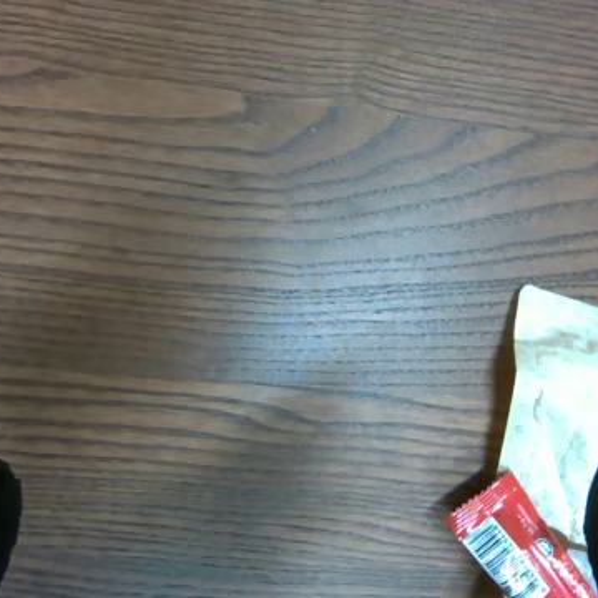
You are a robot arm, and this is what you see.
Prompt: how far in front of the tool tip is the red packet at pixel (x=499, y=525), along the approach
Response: 0.081 m forward.

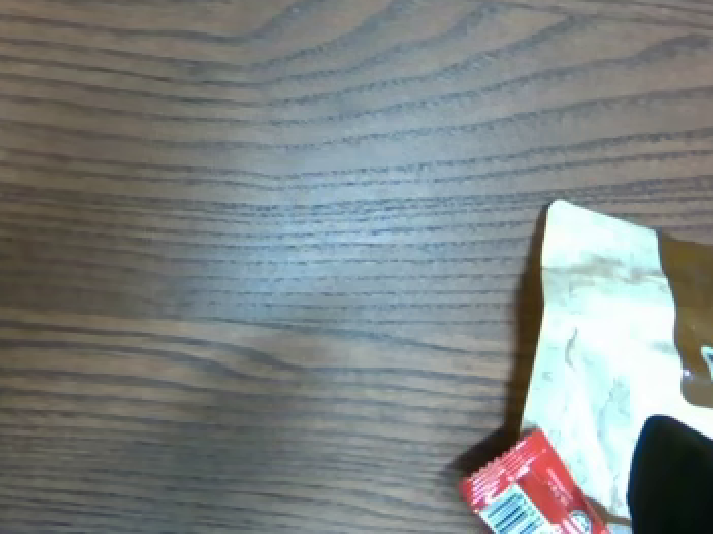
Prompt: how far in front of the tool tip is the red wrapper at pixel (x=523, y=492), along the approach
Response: 0.081 m forward.

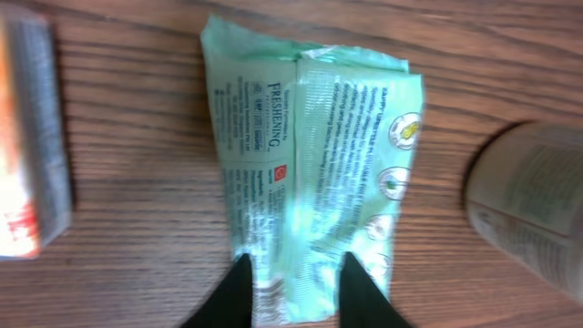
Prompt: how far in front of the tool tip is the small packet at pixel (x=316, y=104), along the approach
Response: 0.020 m forward.

